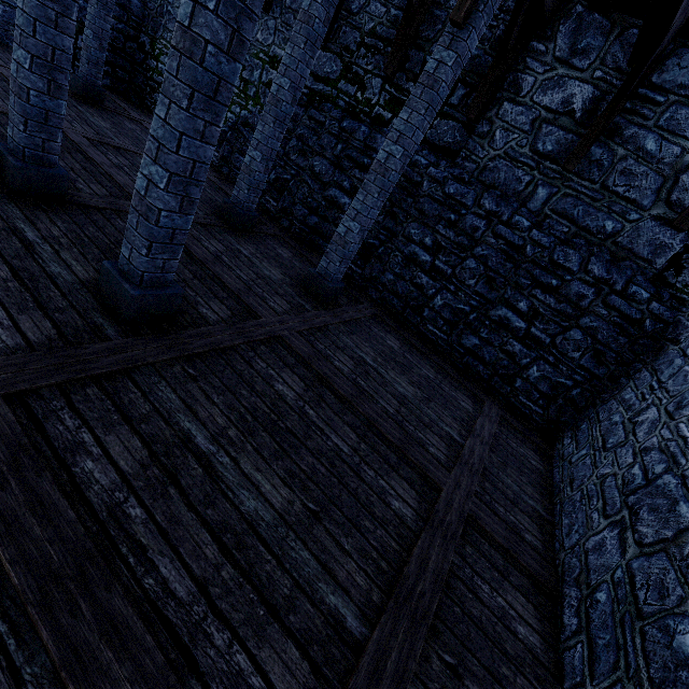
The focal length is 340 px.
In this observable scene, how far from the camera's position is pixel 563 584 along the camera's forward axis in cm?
338

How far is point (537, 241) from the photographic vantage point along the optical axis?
6.21 m

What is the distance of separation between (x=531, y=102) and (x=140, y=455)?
788 centimetres

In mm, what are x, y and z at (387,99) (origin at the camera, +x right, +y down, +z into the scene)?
(922, -5313, 7473)

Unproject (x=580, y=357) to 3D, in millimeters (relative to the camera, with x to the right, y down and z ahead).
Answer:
(4148, 236, 6047)

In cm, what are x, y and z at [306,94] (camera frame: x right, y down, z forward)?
(-93, -610, 840)

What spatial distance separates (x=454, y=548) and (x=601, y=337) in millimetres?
4778

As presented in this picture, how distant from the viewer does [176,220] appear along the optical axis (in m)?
3.00

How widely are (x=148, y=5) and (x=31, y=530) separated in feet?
48.3

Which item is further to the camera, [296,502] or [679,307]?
[679,307]

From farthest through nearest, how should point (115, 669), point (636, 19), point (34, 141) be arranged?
point (636, 19) → point (34, 141) → point (115, 669)

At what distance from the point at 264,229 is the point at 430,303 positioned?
3958 millimetres

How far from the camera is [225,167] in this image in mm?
9844

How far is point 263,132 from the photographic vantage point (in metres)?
6.12

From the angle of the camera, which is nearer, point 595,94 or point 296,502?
point 296,502

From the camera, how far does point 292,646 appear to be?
6.39 ft

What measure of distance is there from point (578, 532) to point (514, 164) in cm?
605

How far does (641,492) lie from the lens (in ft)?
11.2

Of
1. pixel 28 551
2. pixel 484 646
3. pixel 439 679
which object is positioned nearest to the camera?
pixel 28 551

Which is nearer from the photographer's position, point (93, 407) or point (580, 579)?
point (93, 407)

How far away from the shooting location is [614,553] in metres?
3.12

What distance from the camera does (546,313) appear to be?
6.20 m

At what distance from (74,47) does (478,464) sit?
49.2ft
